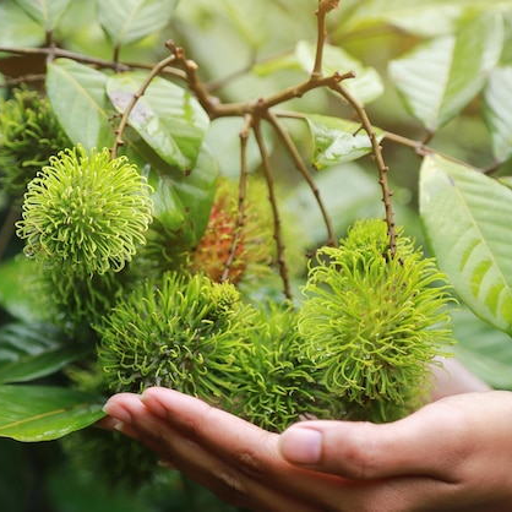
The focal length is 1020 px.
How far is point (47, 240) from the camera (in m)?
0.328
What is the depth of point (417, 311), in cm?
32.8
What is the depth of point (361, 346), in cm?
32.9
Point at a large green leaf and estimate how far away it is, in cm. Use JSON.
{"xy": [491, 248], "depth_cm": 36.2}
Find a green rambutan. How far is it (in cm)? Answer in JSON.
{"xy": [376, 320], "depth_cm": 33.0}
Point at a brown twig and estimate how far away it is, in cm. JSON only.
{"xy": [273, 210], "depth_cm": 37.7}
